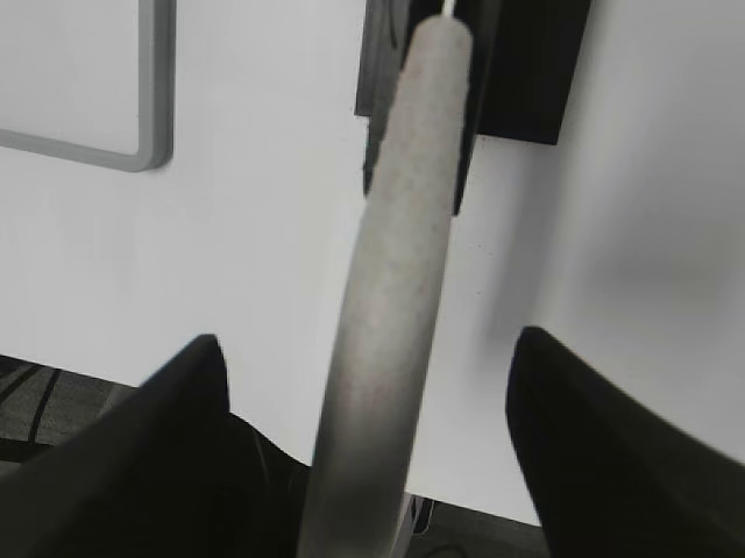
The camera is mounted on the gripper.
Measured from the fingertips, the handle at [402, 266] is 0.037 meters away.
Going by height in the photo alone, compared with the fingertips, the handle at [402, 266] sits higher.
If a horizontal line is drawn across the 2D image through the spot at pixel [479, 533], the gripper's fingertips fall above it.
